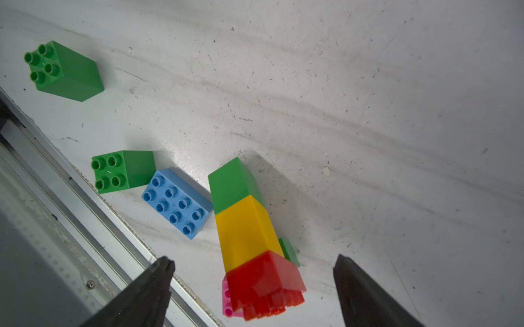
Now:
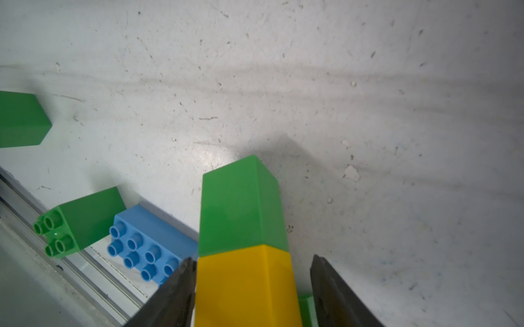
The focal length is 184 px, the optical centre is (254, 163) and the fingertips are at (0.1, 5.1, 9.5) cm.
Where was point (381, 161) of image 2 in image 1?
[342, 167]
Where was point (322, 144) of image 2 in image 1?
[313, 151]
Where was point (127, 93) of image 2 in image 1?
[187, 86]
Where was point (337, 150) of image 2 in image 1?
[321, 156]
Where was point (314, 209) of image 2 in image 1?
[301, 190]
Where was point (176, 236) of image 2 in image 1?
[199, 196]
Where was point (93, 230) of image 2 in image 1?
[132, 178]
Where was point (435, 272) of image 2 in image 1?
[361, 236]
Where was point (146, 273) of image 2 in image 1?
[174, 217]
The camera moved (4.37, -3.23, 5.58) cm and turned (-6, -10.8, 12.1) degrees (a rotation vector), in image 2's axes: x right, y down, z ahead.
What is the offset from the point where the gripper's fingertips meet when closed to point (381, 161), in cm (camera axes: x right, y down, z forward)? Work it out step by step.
In image 1: (342, 167)
Lens distortion: small
With the camera's turn undone = (342, 167) rotated by (6, 10.8, -12.1) degrees = (387, 122)
Parallax in y = 122 - 161 = -39 px
Pixels from centre = 122 - 163 = -41 px
Depth = (focal length * move down - pixels from centre * move ahead) / parallax = (184 * (-3.23) - (-41) * 5.58) / (-39) = (-594.32 - (-228.78)) / (-39) = -365.54 / (-39) = 9.4 cm
Right of the camera = (x - centre x) * depth / focal length = (381 - 254) * 9.4 / 184 = 6.5 cm
Down from the camera = (y - centre y) * depth / focal length = (161 - 163) * 9.4 / 184 = -0.1 cm
Offset = (right, down, depth) - fingertips = (6.5, -0.1, 9.4) - (0.1, 5.1, 9.5) = (6.4, -5.2, -0.1) cm
Would closing now pinch that exact spot? no
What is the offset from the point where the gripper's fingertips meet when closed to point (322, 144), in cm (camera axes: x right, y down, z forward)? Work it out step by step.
In image 1: (313, 151)
Lens distortion: small
With the camera's turn undone = (313, 151) rotated by (6, 10.8, -12.1) degrees = (349, 112)
Parallax in y = 112 - 144 = -32 px
Pixels from centre = 112 - 163 = -51 px
Depth = (focal length * move down - pixels from centre * move ahead) / parallax = (184 * (-3.23) - (-51) * 5.58) / (-32) = (-594.32 - (-284.58)) / (-32) = -309.74 / (-32) = 9.7 cm
Right of the camera = (x - centre x) * depth / focal length = (322 - 254) * 9.7 / 184 = 3.6 cm
Down from the camera = (y - centre y) * depth / focal length = (144 - 163) * 9.7 / 184 = -1.0 cm
Offset = (right, down, depth) - fingertips = (3.6, -1.0, 9.7) - (0.1, 5.1, 9.5) = (3.5, -6.1, 0.2) cm
Would closing now pinch that exact spot? no
